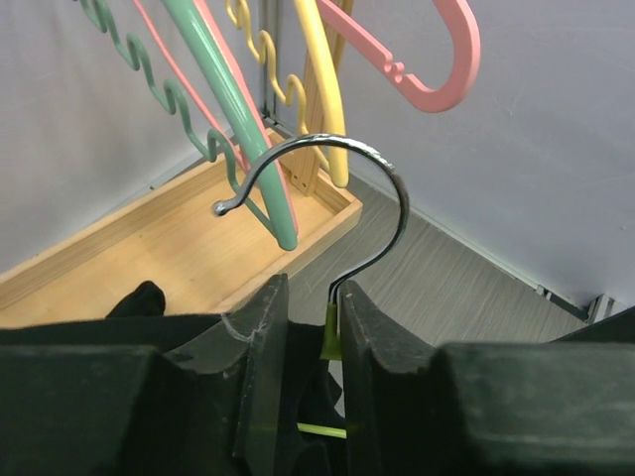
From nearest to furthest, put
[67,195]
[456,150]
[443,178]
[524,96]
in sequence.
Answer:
[524,96] → [67,195] → [456,150] → [443,178]

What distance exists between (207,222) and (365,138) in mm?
337

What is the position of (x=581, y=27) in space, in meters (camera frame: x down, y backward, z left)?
(-0.244, -0.441, -0.303)

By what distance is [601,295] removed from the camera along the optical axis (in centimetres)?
64.6

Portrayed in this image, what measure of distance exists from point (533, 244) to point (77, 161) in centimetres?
73.5

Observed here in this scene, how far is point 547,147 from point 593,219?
0.441 feet

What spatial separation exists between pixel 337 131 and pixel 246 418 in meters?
0.17

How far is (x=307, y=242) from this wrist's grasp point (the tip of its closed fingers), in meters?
0.43

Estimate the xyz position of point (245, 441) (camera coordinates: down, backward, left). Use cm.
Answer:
(3.5, -6.7, 1.3)

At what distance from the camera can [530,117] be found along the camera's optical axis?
1.763ft

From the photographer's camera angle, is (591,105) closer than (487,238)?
Yes

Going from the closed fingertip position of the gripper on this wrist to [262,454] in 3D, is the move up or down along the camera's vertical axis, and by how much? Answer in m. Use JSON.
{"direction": "down", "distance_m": 0.031}

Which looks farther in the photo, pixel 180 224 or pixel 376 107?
pixel 376 107

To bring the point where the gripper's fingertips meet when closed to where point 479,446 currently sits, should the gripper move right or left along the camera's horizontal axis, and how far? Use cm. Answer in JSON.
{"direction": "right", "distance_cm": 1.6}

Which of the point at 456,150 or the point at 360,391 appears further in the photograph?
the point at 456,150

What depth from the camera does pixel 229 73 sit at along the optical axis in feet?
0.55

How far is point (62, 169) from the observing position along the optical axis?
1.771 ft

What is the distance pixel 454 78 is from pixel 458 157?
0.42 m

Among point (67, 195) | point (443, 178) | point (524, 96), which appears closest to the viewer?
point (524, 96)

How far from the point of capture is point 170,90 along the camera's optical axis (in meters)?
0.23

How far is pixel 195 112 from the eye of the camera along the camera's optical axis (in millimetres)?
691

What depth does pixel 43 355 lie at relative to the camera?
34 mm

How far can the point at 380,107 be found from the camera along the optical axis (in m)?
0.68

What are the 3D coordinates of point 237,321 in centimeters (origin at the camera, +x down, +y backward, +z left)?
(2.0, -9.6, 2.0)

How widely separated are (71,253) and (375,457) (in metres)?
0.60

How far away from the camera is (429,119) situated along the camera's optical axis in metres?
0.64

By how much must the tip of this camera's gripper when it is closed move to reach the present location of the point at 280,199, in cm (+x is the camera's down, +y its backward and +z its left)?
(-3.6, -3.7, 1.5)
